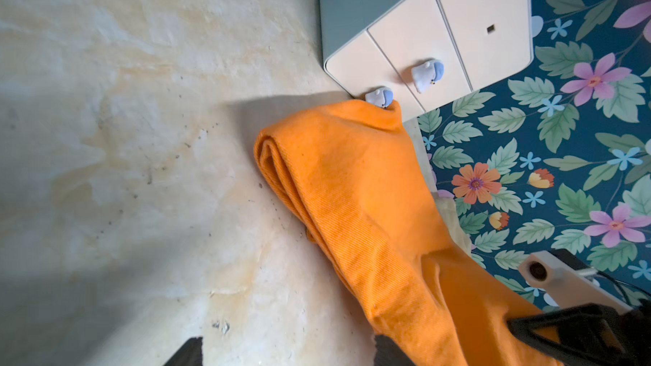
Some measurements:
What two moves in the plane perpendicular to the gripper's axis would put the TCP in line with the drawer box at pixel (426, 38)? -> Right by 12.7 centimetres, then up by 12.2 centimetres.
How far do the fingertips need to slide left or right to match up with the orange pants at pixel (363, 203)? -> Right by 5.1 centimetres.
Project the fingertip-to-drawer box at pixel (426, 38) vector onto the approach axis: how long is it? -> 21.6 centimetres.
